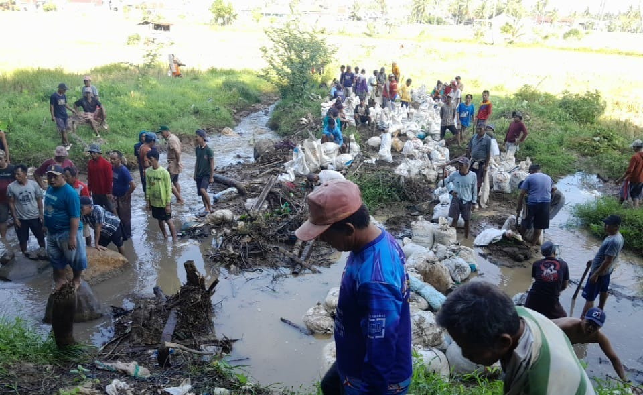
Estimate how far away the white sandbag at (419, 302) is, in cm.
511.3
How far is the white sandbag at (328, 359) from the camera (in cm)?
437.9
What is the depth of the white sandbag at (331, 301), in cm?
535.5
